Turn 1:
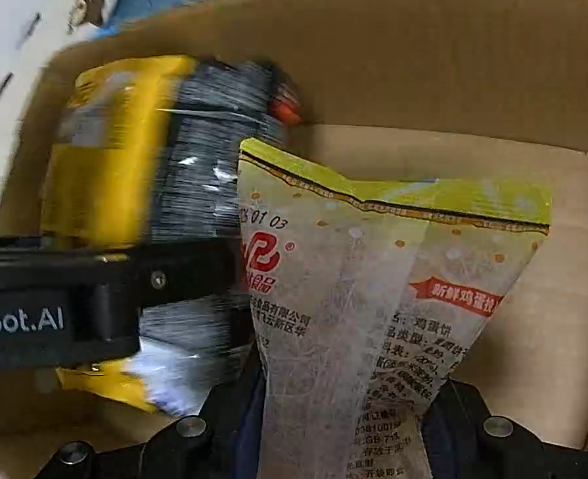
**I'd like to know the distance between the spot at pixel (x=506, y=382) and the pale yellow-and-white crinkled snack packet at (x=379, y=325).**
11.8 cm

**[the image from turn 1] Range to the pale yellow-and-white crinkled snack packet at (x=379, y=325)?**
8.3 cm

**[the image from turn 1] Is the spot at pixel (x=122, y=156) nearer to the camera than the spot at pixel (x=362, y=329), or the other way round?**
the spot at pixel (x=362, y=329)

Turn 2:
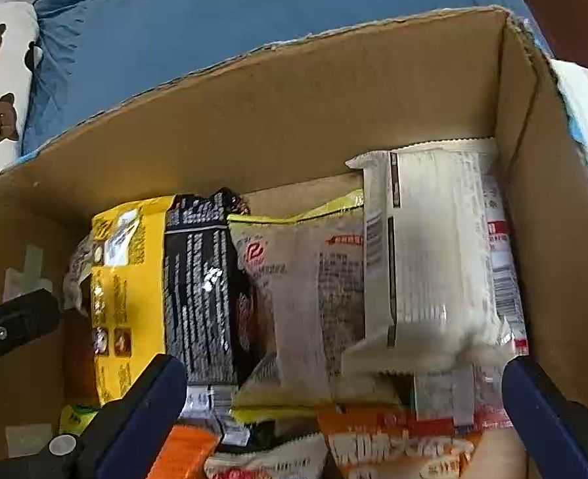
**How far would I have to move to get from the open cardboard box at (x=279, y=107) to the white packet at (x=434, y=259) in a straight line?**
9.1 cm

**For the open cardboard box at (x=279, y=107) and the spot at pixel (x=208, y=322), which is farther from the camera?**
the spot at pixel (x=208, y=322)

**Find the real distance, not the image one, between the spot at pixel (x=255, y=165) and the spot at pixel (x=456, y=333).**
13.5 cm

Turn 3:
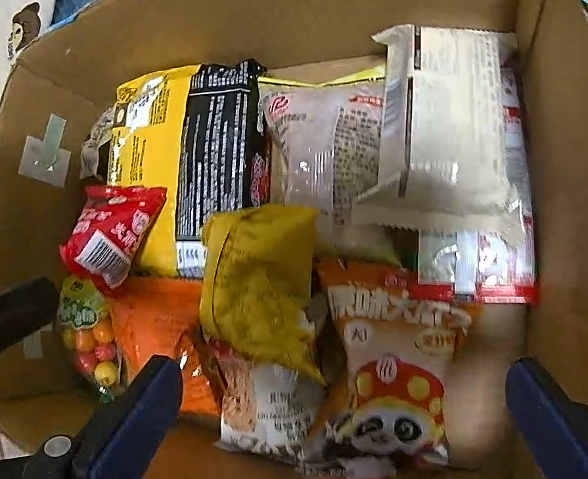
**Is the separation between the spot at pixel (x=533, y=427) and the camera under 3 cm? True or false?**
false

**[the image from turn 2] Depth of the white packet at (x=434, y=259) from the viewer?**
15.1 cm

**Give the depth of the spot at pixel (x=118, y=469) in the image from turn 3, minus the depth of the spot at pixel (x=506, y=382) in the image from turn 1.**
-8.6 cm

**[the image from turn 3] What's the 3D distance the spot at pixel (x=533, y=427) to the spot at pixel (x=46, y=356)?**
30.9 cm

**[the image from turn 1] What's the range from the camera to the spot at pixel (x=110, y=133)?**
15.1 cm

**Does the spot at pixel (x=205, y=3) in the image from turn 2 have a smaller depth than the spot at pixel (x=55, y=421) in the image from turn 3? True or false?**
false

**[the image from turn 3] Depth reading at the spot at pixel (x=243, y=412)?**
19.7 cm

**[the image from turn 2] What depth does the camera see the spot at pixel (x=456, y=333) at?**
14.4 cm

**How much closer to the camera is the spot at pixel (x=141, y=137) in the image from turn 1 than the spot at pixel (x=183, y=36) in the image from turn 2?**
66.3 cm

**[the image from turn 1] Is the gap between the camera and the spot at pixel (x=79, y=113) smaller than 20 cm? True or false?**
true

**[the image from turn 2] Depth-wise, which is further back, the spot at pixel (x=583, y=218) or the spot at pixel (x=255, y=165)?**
the spot at pixel (x=255, y=165)

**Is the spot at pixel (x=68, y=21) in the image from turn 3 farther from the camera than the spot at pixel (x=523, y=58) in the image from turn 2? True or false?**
true

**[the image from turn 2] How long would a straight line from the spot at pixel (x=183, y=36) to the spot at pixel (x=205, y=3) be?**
10.2 cm

